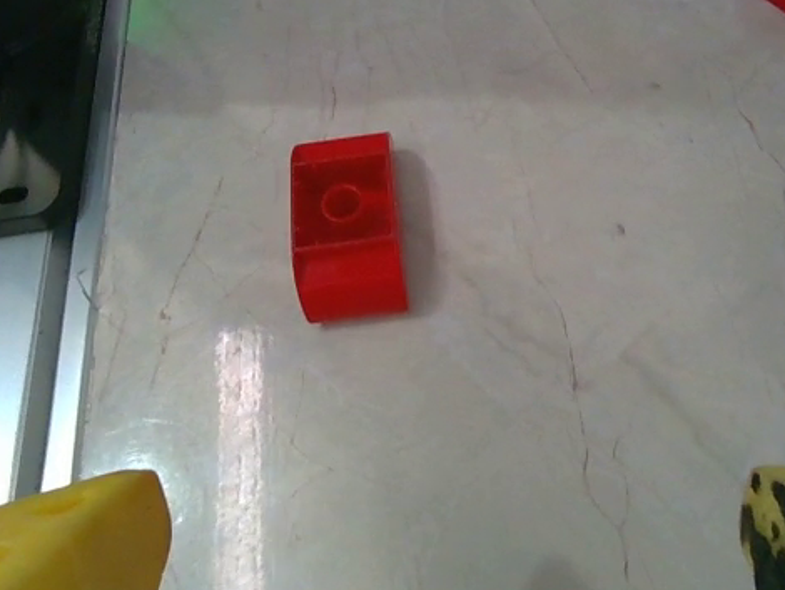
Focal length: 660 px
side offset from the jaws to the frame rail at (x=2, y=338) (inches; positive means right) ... -5.7
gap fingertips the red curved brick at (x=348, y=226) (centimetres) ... 12.0
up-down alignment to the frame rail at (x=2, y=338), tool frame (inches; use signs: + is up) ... -1.8
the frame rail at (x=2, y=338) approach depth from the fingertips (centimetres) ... 11.0
